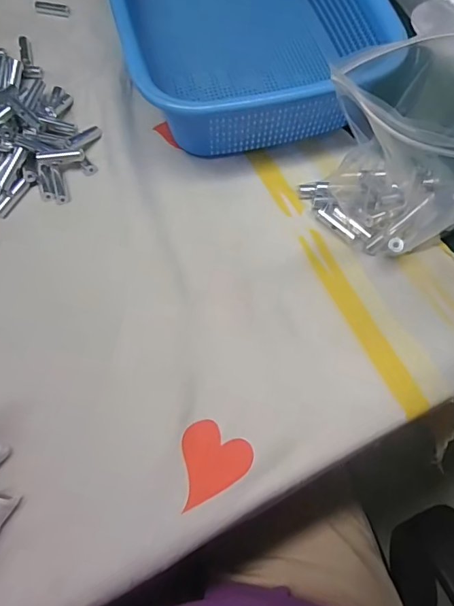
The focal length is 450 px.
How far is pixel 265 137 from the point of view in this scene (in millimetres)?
350

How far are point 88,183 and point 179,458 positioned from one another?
8.72 inches

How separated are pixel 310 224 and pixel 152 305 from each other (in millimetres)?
133

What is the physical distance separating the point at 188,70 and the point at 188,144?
9.0cm

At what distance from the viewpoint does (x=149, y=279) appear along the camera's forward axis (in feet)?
1.025

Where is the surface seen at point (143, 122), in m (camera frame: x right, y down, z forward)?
(-0.072, -0.155, 0.375)

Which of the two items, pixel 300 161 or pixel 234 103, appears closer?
pixel 234 103

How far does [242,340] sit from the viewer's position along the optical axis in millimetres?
299

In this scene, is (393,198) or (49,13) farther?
(49,13)

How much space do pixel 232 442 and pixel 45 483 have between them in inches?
4.42

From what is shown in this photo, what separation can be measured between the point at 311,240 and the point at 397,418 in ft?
0.442

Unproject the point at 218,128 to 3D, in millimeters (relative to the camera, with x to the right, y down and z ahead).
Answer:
(-6, -131, 325)

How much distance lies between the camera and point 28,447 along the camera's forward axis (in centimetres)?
28.4

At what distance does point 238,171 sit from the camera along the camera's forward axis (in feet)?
1.164

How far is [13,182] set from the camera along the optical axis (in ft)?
1.149

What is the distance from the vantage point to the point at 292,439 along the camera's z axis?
277 millimetres

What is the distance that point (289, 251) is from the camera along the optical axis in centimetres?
32.4

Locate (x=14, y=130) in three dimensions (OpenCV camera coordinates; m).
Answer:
(-0.167, -0.136, 0.348)

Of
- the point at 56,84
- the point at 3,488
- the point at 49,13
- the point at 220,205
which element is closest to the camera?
the point at 3,488

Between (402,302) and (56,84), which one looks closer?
(402,302)

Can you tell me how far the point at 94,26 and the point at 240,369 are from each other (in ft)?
1.233

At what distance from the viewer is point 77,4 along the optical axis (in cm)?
43.8

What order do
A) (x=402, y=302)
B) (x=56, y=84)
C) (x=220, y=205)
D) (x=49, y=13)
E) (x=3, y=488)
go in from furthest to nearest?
1. (x=49, y=13)
2. (x=56, y=84)
3. (x=220, y=205)
4. (x=402, y=302)
5. (x=3, y=488)
